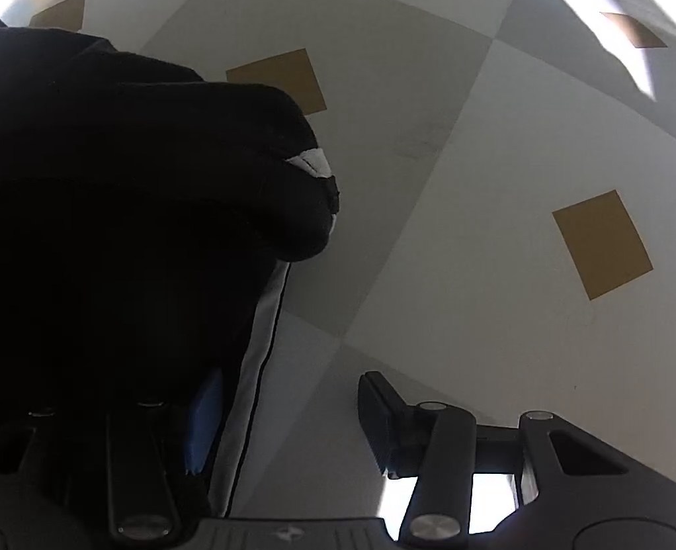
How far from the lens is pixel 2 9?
0.26 metres

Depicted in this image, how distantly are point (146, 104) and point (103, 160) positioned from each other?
0.02 metres

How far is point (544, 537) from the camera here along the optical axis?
5.4 centimetres

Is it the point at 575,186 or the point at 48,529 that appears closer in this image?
the point at 48,529

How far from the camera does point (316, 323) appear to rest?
179 millimetres

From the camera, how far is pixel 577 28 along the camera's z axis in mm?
254

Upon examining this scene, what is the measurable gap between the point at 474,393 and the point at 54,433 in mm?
139

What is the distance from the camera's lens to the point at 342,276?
187 mm

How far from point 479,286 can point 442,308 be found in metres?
0.02

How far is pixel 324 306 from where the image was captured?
18.2 cm

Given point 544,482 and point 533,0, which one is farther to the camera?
point 533,0

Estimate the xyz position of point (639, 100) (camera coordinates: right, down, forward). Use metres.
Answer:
(0.176, -0.097, 0.232)

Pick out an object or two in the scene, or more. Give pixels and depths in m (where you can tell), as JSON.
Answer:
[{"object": "tablecloth", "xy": [516, 104], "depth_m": 0.224}, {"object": "garment", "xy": [100, 177]}]

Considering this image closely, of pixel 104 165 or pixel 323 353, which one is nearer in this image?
pixel 104 165

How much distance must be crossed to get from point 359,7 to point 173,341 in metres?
0.21

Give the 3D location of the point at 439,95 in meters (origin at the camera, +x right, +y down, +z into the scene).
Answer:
(0.050, -0.086, 0.224)

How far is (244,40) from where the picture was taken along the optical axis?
0.23 metres

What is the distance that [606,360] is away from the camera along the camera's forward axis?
0.576 feet
